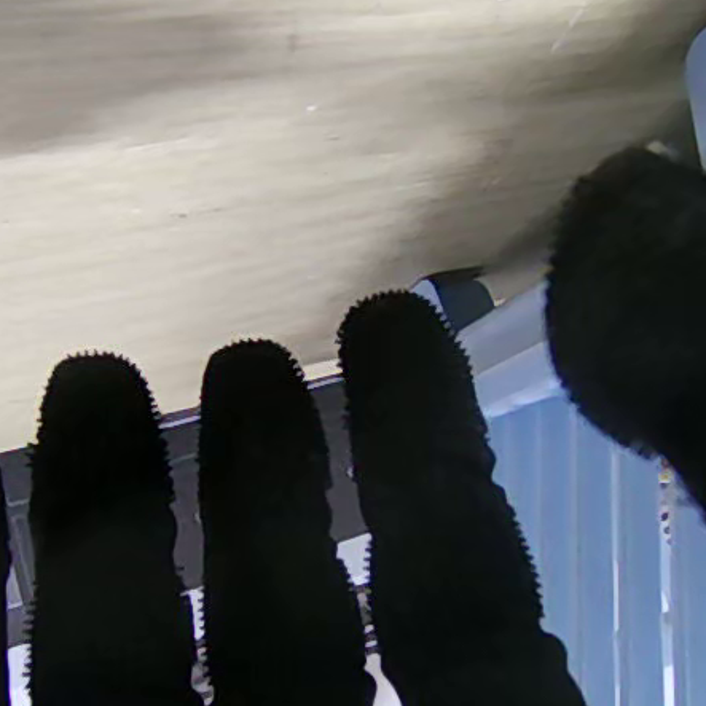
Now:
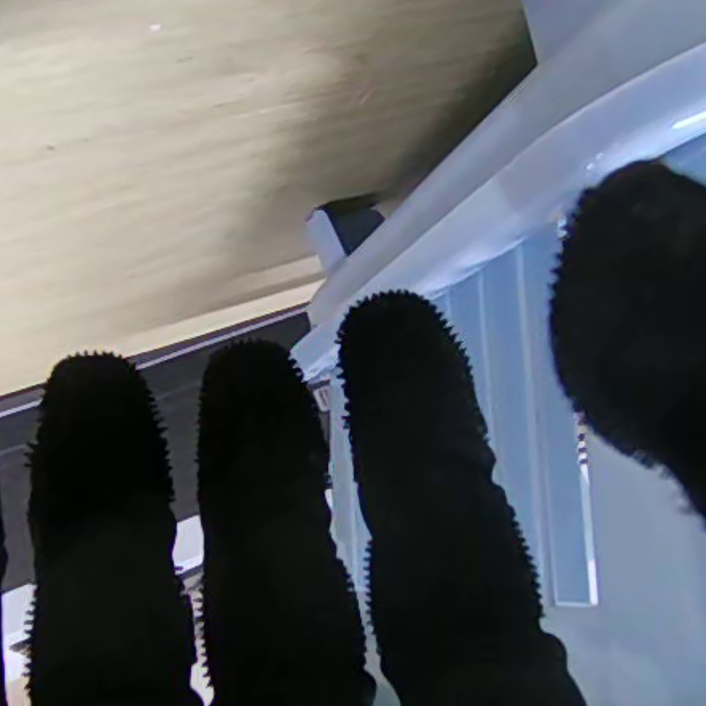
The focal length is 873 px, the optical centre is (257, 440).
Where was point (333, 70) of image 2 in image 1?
[474, 153]
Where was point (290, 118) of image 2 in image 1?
[420, 195]
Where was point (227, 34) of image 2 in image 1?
[379, 116]
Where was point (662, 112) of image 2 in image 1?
out of view
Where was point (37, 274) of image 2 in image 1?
[140, 331]
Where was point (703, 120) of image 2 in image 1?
out of view
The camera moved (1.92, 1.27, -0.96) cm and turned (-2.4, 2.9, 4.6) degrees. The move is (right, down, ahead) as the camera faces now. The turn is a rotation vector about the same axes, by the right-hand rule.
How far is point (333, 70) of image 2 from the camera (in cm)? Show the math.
Match in image 1: (474, 153)
Lens distortion: small
Corrected for the turn = (474, 153) rotated by (2.4, -2.9, -4.6) degrees = (405, 100)
Parallax in x = 405 − 333 = 72 px
Pixels from centre = 405 − 257 = 148 px
Depth = (focal length × move right − pixels from centre × move ahead) ÷ parallax = (873 × 1.92 − 148 × (-0.96)) ÷ 72 = (1676.16 − (-142.08)) ÷ 72 = 1818.24 ÷ 72 = 25.3 cm
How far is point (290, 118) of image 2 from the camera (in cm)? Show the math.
Match in image 1: (420, 195)
Lens distortion: small
Corrected for the turn = (420, 195) rotated by (2.4, -2.9, -4.6) degrees = (355, 146)
Parallax in x = 355 − 290 = 65 px
Pixels from centre = 355 − 257 = 98 px
Depth = (focal length × move right − pixels from centre × move ahead) ÷ parallax = (873 × 1.92 − 98 × (-0.96)) ÷ 65 = (1676.16 − (-94.08)) ÷ 65 = 1770.24 ÷ 65 = 27.2 cm
